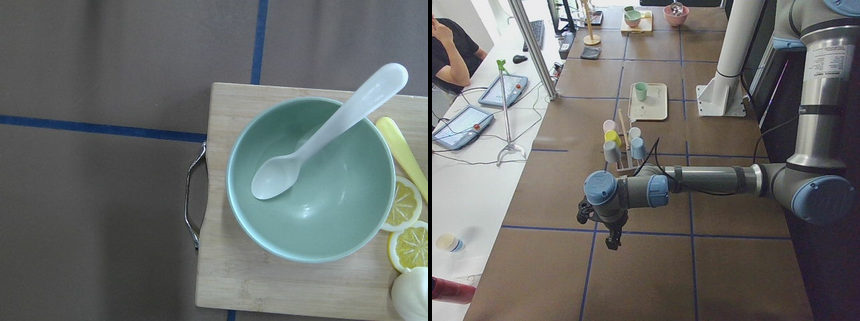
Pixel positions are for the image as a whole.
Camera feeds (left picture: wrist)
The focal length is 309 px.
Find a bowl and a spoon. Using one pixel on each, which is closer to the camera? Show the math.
Bowl: at (310, 177), depth ~ 30.2 cm
Spoon: at (320, 140), depth ~ 25.9 cm
Depths: 25.9 < 30.2
Closer to the camera: spoon
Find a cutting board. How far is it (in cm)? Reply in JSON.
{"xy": [267, 288], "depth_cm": 32.5}
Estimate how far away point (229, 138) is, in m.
0.323
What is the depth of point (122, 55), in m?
0.341
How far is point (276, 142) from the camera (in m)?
0.295
